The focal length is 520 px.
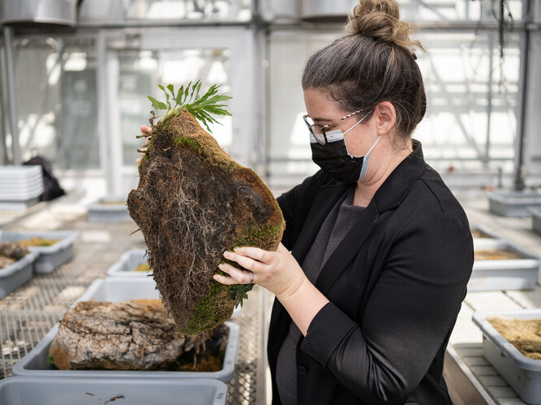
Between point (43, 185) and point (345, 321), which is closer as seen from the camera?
point (345, 321)

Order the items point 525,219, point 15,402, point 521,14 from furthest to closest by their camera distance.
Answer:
1. point 521,14
2. point 525,219
3. point 15,402

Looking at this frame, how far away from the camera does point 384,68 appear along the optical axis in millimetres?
1214

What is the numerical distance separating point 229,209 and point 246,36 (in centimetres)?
553

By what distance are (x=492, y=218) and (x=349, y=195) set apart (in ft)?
13.6

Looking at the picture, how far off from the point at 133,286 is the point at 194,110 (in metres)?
1.23

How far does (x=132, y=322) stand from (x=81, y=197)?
4604mm

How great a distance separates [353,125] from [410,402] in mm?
667

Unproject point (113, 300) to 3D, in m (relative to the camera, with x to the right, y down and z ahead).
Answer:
(-0.74, 0.46, 2.40)

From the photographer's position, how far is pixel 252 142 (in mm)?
6602

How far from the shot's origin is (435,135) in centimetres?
675

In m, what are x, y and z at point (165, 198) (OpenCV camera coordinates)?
(-0.28, -0.01, 1.40)

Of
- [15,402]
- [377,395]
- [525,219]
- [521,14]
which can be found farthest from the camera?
[521,14]

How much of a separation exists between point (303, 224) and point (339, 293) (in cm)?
37

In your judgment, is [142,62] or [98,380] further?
[142,62]

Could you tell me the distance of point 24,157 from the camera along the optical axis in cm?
668

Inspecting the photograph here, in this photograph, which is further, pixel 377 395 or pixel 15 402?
pixel 15 402

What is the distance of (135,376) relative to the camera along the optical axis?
1.54m

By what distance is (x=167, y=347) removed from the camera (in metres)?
1.68

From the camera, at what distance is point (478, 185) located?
21.9 feet

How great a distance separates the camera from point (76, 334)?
1.68 meters

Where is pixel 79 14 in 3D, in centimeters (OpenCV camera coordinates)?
(-234, -230, 630)

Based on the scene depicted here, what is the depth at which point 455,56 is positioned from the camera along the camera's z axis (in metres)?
6.58
